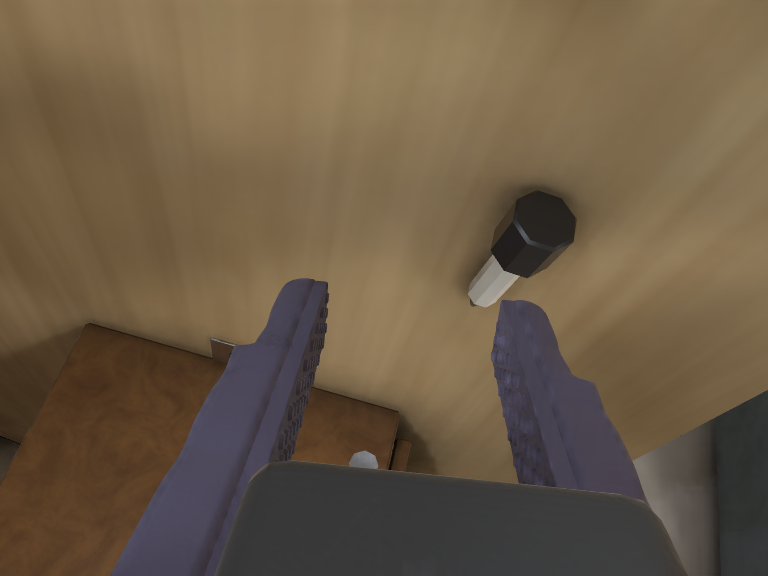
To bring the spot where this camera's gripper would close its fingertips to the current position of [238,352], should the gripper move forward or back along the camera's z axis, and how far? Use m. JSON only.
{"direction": "back", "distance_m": 0.041}

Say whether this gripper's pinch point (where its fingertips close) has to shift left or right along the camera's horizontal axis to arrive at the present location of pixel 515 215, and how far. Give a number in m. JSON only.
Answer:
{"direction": "right", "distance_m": 0.034}

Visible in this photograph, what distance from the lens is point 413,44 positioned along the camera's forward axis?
17.6 centimetres

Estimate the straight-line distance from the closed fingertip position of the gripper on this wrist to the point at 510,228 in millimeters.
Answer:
56

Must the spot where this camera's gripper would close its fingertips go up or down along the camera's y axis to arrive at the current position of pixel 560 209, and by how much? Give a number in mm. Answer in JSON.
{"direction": "up", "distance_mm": 33}

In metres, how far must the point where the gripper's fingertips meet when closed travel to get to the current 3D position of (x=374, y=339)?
0.163

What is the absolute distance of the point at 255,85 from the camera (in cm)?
20.2

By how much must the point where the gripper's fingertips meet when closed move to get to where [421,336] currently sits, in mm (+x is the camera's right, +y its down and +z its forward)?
(11, 15, 147)

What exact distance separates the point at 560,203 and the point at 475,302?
62 millimetres

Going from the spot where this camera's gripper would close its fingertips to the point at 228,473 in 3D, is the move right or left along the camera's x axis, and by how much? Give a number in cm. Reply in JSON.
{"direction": "left", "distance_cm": 2.9}

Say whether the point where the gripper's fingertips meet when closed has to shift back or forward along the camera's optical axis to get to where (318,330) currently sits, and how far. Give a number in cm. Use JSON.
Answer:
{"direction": "back", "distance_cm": 2.3}

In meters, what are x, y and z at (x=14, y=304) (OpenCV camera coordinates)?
(-0.227, 0.010, 0.402)

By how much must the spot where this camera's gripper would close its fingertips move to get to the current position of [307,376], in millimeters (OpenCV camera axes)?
(-23, 10, -32)

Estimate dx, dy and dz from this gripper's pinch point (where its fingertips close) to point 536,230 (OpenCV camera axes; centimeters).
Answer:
(4.0, -2.6, 3.3)

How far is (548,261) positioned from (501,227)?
19 mm

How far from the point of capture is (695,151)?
0.606 feet

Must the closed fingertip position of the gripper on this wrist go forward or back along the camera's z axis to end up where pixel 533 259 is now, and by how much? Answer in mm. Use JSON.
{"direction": "forward", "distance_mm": 40}

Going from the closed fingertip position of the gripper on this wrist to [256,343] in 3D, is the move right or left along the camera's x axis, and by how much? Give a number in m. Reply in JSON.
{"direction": "left", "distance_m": 0.033}

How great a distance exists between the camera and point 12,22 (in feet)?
0.667

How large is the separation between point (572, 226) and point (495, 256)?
2.8cm
